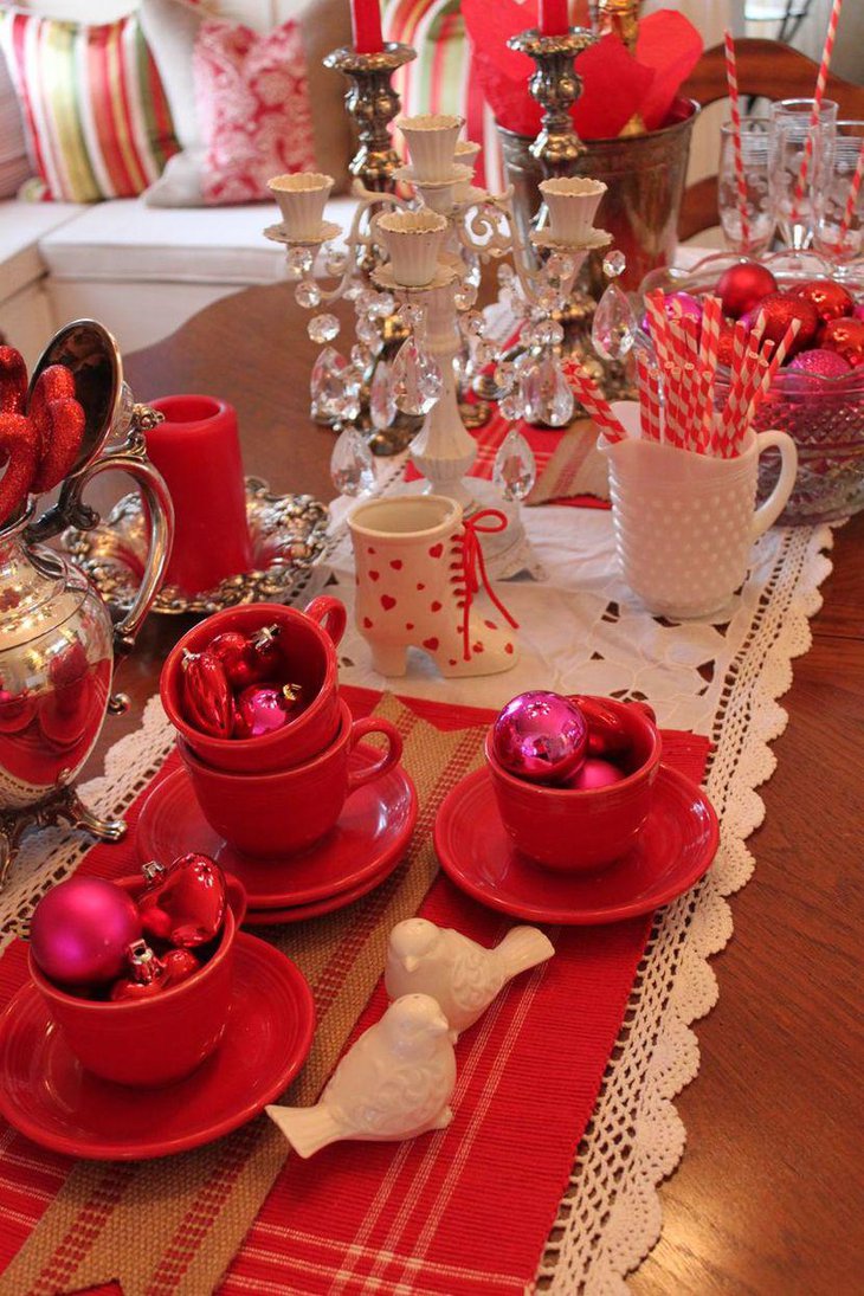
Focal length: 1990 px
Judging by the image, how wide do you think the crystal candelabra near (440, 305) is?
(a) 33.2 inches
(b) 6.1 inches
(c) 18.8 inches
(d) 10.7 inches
(d)
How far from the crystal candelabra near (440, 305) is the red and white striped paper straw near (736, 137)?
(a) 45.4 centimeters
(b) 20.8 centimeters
(a)
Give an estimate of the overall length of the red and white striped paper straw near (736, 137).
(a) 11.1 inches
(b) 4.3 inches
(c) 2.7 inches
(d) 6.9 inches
(d)
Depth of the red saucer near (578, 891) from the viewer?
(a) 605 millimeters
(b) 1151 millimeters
(b)
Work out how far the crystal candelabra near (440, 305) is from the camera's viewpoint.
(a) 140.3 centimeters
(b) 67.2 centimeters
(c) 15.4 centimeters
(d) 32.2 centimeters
(a)
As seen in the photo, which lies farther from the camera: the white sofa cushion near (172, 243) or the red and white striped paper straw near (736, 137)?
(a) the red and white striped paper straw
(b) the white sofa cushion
(b)
